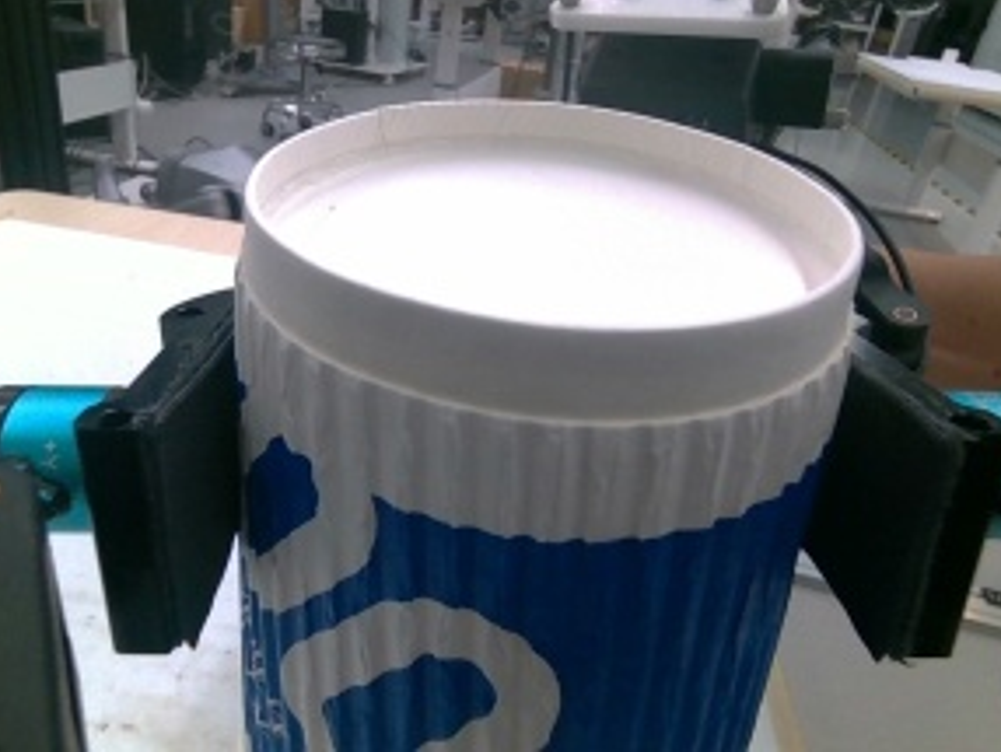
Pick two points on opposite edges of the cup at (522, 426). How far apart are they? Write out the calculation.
Real span ≈ 6.1 cm
Opposite edges: (243, 426), (831, 426)
Span in the image = 831 - 243 = 588 px
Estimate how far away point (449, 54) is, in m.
2.54
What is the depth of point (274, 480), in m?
0.08
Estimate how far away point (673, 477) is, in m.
0.07
